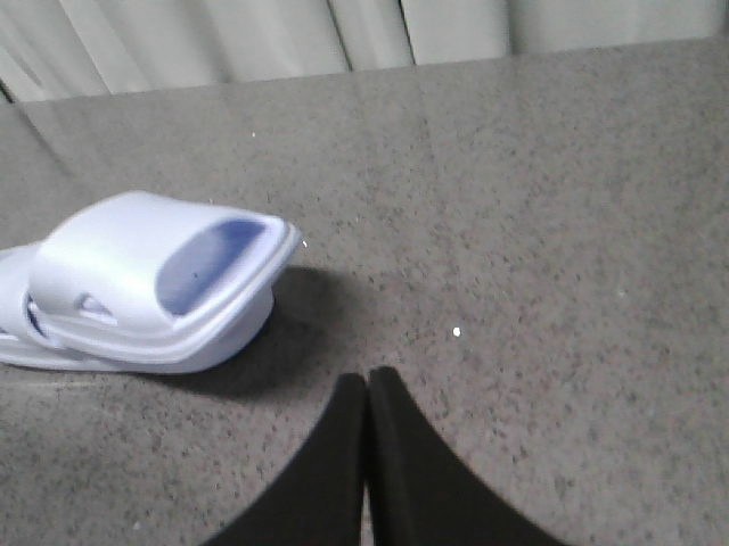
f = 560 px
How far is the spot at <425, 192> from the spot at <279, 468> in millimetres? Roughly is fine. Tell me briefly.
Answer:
Approximately 211 mm.
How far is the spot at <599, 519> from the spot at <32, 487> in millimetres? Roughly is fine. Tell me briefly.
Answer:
Approximately 273 mm.
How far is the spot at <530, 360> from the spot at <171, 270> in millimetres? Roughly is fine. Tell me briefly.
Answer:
Approximately 172 mm.
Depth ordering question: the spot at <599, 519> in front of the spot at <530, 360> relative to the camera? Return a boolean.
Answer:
true
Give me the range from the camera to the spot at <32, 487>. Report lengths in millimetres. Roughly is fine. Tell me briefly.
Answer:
Maybe 290 mm.
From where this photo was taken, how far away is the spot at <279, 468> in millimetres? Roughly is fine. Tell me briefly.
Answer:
It's roughly 259 mm from the lens.
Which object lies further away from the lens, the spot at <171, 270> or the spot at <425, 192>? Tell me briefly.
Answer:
The spot at <425, 192> is more distant.
